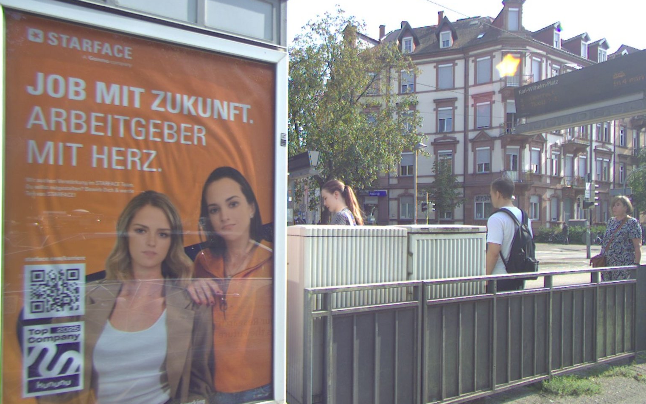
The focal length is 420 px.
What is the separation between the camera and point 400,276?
9.25 feet

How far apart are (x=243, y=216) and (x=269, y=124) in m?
0.49

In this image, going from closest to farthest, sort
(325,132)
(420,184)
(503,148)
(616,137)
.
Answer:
(325,132), (503,148), (420,184), (616,137)

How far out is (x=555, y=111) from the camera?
540cm

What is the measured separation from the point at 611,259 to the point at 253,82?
17.5 feet

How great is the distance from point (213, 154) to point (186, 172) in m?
0.16

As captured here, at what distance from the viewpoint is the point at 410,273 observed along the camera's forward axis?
2876 millimetres

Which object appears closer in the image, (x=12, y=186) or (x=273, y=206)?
(x=12, y=186)

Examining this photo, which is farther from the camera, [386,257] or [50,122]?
[386,257]

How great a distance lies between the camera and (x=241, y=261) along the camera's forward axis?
7.00ft

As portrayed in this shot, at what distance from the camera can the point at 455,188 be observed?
35799 millimetres

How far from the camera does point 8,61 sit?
1727 mm

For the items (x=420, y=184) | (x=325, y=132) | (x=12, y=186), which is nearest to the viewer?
(x=12, y=186)

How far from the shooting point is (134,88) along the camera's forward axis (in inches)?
76.4

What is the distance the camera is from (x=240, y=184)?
2.16m

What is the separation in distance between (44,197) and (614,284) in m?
5.88

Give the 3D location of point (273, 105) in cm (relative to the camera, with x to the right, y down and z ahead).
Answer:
(-26, -49, 223)

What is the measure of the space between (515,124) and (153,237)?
523cm

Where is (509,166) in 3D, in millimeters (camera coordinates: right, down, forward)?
(15236, -2748, 34018)

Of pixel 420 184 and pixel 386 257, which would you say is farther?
pixel 420 184

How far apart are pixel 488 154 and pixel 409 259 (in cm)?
3426

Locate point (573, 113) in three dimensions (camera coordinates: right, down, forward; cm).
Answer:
(305, -103, 508)

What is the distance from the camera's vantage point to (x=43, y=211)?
68.9 inches
